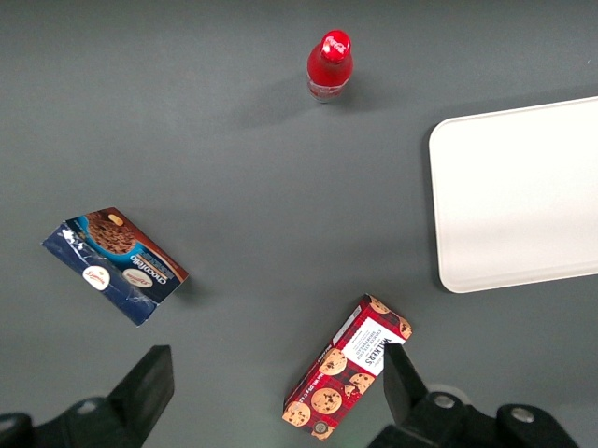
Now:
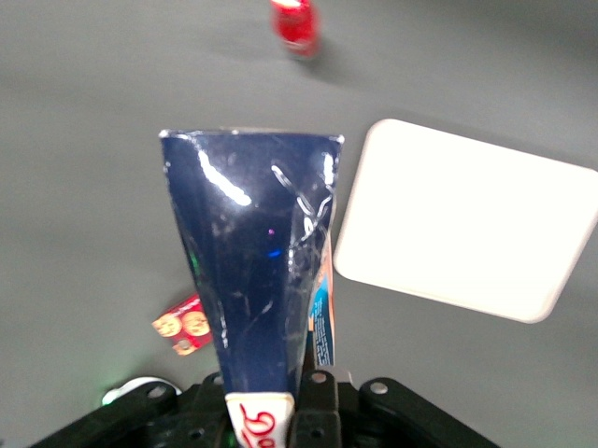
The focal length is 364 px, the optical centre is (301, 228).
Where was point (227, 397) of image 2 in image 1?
moved
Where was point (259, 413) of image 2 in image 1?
moved
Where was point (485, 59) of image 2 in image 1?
out of view
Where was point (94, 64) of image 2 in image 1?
[270, 127]
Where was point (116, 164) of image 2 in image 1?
[302, 216]
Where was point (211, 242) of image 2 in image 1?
moved
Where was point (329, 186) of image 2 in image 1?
moved
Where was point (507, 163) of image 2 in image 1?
out of view
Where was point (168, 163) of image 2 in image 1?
moved
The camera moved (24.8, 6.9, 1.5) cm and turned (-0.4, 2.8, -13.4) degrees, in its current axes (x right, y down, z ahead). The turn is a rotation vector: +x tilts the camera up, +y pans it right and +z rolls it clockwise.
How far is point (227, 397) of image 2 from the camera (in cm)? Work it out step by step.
In image 1: it moved, so can't triangulate
Depth by eye ≈ 9.1 cm
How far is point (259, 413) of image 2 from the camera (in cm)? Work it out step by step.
In image 1: it moved, so can't triangulate
Depth by eye ≈ 9.0 cm
